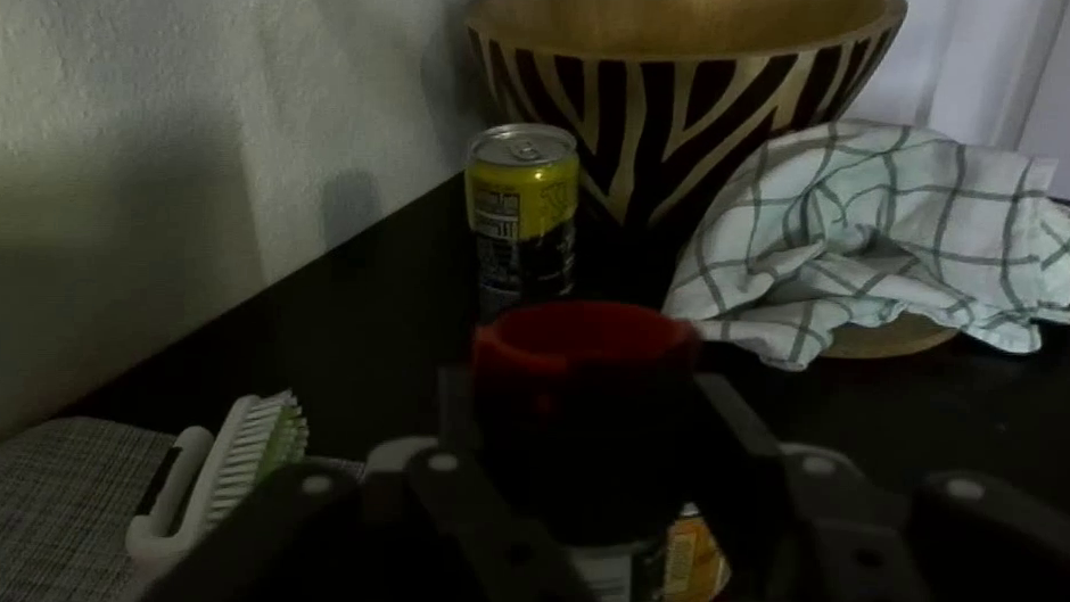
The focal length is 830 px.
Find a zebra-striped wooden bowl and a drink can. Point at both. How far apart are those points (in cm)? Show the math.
Zebra-striped wooden bowl: at (694, 126), depth ≈ 53.6 cm
Drink can: at (524, 207), depth ≈ 41.2 cm
Gap in the image plane ≈ 14.3 cm
Depth gap = 53.6 − 41.2 = 12.4 cm
Straight-line distance = √(gap in the image plane² + depth gap²) = √(14.3² + 12.4²) = 18.9 cm
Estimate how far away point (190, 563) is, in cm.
10.1
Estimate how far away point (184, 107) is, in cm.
51.9
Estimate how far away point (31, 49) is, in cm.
43.2
